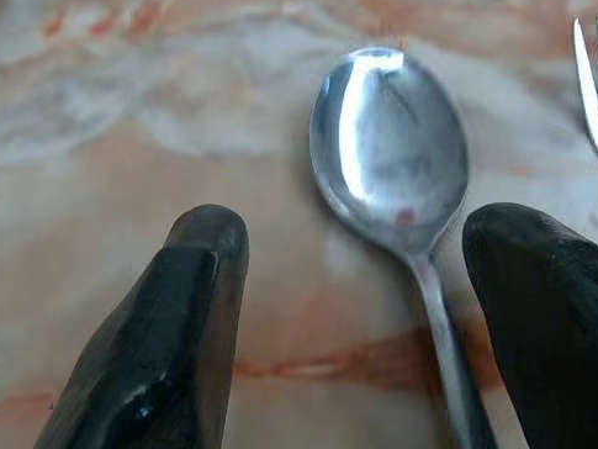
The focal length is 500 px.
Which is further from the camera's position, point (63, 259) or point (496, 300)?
point (63, 259)

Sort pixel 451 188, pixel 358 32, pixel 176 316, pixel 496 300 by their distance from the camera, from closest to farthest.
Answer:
1. pixel 176 316
2. pixel 496 300
3. pixel 451 188
4. pixel 358 32

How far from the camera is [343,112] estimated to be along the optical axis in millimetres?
144

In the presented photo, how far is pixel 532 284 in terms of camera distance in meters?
0.075

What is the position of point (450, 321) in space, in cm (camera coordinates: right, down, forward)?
(3.0, 1.9, 10.0)

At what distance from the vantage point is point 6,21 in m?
0.212

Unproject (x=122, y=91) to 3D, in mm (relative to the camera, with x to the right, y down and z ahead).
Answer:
(-63, -47, 175)

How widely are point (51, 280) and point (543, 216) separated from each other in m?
0.120

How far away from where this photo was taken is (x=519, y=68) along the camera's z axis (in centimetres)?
15.3

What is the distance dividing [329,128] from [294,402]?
7.4 cm

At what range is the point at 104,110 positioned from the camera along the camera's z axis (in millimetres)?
171

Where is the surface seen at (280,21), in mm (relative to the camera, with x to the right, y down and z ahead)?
(-7, -76, 185)

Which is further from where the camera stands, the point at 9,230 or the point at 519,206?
the point at 9,230

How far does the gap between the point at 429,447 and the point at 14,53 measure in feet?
0.686

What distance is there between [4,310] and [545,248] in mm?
127

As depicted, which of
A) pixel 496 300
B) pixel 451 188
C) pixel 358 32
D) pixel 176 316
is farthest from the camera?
pixel 358 32

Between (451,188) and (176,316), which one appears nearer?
(176,316)

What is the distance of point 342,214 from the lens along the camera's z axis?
0.124 meters

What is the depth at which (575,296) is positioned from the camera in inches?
2.60

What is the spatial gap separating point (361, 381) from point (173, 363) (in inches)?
2.32

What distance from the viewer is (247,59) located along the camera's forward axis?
0.579 feet

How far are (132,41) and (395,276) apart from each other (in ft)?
0.474

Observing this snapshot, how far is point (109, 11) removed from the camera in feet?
0.682
